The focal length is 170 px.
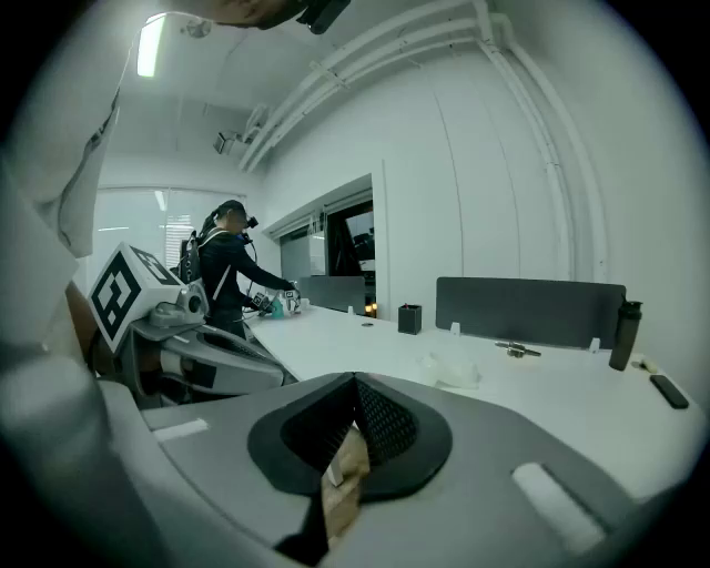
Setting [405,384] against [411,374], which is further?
[411,374]

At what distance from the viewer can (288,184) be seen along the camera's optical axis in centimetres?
185.5

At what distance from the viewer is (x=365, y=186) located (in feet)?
4.271

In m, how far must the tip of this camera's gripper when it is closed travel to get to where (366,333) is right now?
0.666

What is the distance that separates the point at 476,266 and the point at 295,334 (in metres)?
0.988

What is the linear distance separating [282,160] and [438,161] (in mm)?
2214

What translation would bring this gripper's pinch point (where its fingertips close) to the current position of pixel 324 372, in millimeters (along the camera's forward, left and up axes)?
(346, 84, -208)

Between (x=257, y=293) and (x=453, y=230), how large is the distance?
4.161 ft

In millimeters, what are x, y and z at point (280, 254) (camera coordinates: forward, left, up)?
(2692, 1290, 497)

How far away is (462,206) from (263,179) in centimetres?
296.2

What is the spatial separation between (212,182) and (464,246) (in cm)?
312.8

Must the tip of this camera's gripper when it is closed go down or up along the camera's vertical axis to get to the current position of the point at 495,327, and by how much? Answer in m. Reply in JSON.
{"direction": "down", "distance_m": 0.120}

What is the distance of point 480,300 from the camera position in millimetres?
565

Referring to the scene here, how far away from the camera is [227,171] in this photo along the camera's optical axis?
190.6cm

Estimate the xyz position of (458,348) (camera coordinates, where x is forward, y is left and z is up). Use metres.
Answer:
(0.521, -0.370, -0.235)

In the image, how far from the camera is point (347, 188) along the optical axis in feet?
4.347

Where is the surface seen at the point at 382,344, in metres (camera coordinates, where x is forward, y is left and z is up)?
(0.626, -0.104, -0.238)

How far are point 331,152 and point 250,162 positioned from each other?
1.662 m

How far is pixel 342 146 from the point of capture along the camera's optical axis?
4.214 ft

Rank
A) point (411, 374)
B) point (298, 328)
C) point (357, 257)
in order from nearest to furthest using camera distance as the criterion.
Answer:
point (411, 374), point (298, 328), point (357, 257)

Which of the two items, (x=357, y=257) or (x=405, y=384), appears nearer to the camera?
(x=405, y=384)

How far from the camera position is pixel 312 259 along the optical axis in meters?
2.171

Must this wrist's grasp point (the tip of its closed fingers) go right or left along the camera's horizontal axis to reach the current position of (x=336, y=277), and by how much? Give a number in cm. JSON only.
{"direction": "left", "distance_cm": 12.2}

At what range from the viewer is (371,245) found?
1705 mm

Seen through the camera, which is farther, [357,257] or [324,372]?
[357,257]

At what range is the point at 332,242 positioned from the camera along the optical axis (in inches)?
71.46

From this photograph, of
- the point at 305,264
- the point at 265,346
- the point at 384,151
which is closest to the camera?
the point at 265,346
